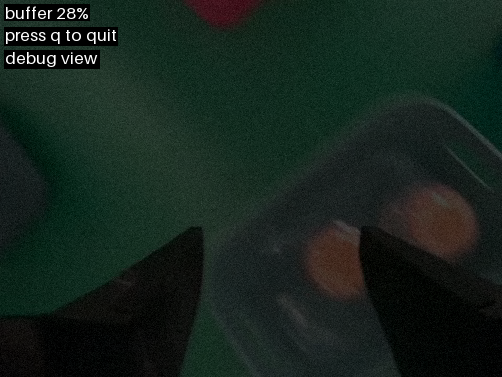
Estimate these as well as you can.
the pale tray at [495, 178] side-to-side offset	0.140 meters to the right
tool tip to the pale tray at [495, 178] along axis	0.108 meters
